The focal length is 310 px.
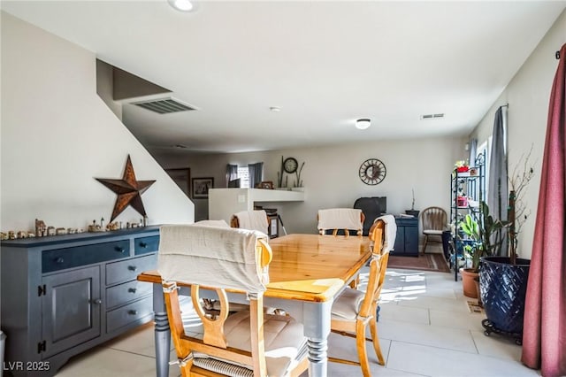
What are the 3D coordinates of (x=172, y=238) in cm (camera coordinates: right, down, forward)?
(-43, 19, 119)

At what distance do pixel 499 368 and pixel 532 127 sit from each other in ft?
6.10

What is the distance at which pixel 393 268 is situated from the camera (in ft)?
16.0

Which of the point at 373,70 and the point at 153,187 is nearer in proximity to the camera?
the point at 373,70

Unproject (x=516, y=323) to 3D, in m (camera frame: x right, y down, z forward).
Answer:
(1.73, 1.00, 2.29)

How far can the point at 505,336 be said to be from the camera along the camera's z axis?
2422 mm

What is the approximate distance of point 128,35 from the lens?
2.22 meters

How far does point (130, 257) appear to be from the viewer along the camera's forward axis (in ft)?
8.31

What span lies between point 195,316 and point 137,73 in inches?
92.6

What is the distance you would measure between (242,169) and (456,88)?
5.64 metres

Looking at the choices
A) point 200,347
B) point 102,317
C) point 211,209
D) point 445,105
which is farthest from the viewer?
point 211,209

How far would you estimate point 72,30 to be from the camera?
219 cm

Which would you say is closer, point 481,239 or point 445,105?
point 481,239

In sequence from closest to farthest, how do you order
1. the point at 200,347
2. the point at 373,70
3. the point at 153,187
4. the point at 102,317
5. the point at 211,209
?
the point at 200,347
the point at 102,317
the point at 373,70
the point at 153,187
the point at 211,209

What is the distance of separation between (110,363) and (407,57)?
3209 millimetres

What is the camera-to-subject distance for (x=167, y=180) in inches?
139

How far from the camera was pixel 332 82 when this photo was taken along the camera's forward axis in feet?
10.2

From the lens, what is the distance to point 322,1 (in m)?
1.81

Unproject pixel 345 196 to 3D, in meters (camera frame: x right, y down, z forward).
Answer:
(1.42, 0.19, 7.01)

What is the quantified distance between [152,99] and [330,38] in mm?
2303

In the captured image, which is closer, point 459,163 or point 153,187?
point 153,187

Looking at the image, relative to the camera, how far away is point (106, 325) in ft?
7.52

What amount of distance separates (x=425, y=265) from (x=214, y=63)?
4.52 metres
